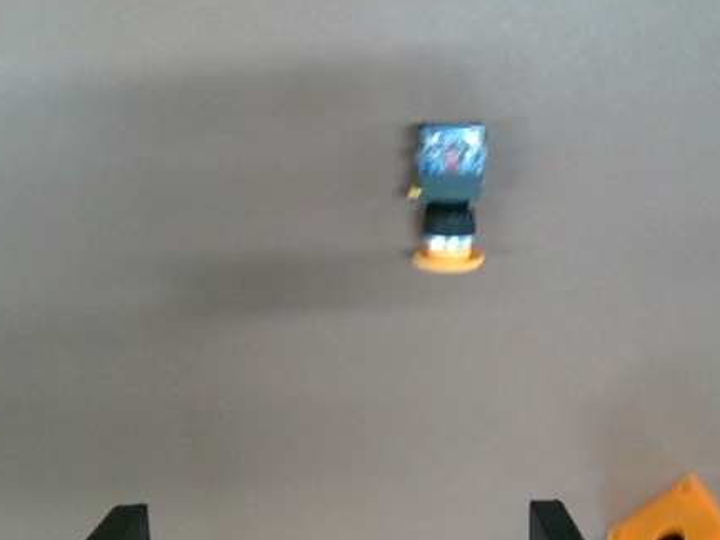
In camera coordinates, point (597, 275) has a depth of 373 millimetres.
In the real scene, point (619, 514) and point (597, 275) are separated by 174 millimetres, point to point.
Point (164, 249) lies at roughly 387 millimetres from the camera.
